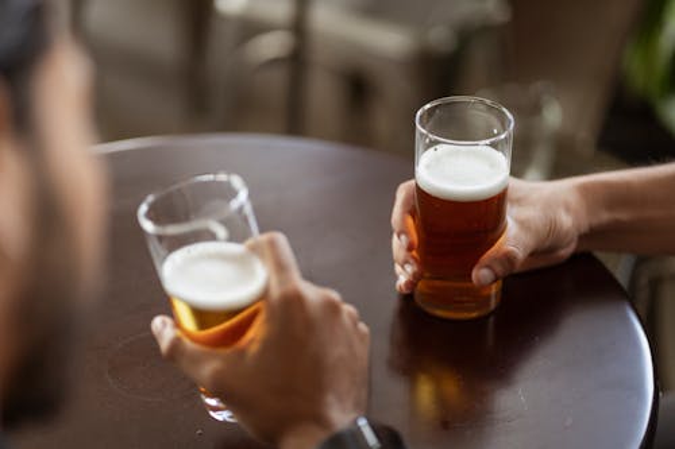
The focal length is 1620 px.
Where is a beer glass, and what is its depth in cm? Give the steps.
Pixel: (205, 262)
Opposite edges: (192, 178), (232, 421)
Size in pixels = √((232 − 192)² + (421 − 178)²) = 246 px
Physical size ≈ 14.5 cm
Depth = focal length × physical size ÷ size in pixels = 1620 × 14.5 ÷ 246 = 95.5 cm
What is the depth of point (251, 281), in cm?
93.9
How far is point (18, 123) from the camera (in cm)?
69.5
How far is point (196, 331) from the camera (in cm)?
95.4
